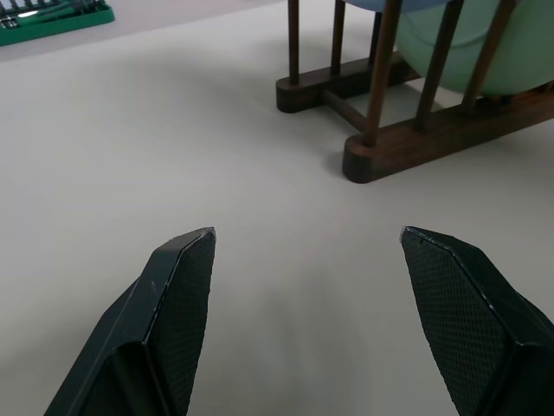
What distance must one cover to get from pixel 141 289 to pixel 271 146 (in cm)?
16.8

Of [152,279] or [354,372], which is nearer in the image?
[152,279]

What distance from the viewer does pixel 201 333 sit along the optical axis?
0.083 meters

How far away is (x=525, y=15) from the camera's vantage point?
172 mm

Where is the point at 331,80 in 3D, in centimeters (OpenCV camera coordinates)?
(4.2, -9.8, 25.7)

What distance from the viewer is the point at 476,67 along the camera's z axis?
0.194 m

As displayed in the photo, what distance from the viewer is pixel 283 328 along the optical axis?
0.127m

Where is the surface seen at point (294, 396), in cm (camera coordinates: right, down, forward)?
(0.6, 6.0, 11.0)

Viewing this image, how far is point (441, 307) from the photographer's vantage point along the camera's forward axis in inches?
3.17

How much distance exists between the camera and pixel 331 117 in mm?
249

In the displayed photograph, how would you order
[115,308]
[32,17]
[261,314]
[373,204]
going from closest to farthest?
[115,308]
[261,314]
[373,204]
[32,17]

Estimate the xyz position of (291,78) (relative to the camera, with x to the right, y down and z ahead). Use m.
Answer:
(0.011, -0.097, 0.251)

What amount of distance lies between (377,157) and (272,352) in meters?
0.119

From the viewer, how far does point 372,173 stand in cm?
19.3

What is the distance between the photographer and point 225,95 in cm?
27.5

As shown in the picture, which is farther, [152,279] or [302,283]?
[302,283]

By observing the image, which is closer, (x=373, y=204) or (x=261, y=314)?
(x=261, y=314)

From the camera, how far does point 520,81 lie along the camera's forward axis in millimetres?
197

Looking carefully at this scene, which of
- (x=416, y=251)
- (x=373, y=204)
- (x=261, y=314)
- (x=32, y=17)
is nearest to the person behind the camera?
(x=416, y=251)

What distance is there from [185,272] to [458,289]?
2.33 inches

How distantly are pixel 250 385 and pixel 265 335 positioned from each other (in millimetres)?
18

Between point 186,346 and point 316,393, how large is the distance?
0.058 metres
